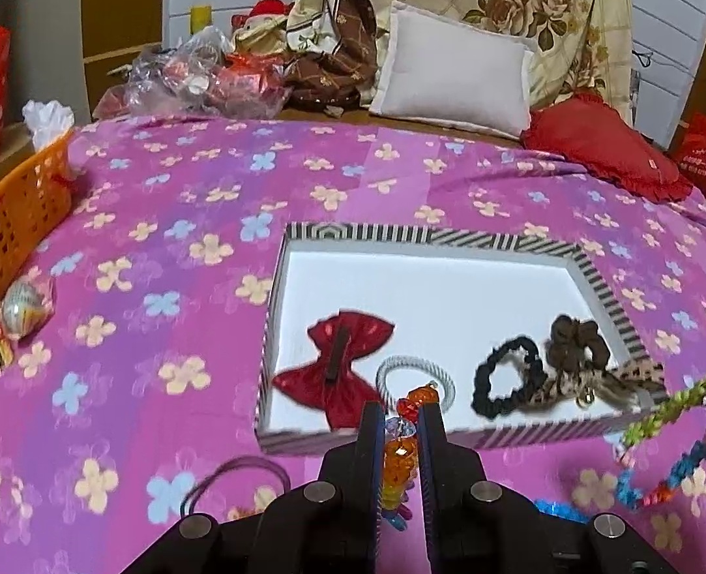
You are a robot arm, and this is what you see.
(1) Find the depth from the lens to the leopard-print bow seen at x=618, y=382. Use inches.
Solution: It's 11 in away.
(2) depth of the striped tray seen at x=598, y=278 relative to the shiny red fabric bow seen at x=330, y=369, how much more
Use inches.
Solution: Approximately 4 in.
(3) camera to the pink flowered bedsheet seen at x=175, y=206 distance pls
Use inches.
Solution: Estimated at 19 in.
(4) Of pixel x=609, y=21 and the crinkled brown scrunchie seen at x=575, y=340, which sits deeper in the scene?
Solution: The farther one is pixel x=609, y=21.
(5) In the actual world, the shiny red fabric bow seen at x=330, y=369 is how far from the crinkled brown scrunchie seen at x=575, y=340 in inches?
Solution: Somewhere around 9 in.
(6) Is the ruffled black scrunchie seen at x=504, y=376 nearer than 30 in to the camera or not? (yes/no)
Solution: yes
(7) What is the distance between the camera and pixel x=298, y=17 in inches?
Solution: Close to 35 in.
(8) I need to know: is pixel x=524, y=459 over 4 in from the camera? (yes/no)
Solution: yes
